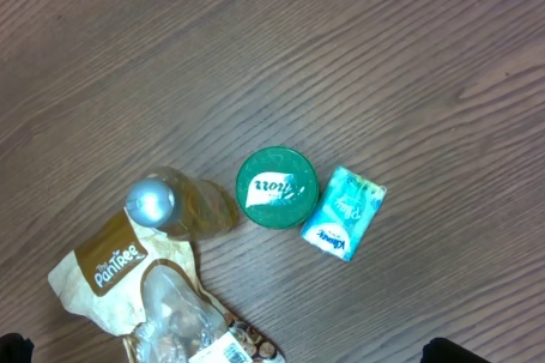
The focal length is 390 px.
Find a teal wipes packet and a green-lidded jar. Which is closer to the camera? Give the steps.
Teal wipes packet: pixel (350, 204), depth: about 34.9 cm
Green-lidded jar: pixel (278, 186), depth: about 29.8 cm
Comparison: 29.8 < 34.9
Closer to the camera: green-lidded jar
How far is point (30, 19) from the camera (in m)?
0.441
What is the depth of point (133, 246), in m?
0.372
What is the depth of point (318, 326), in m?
0.379
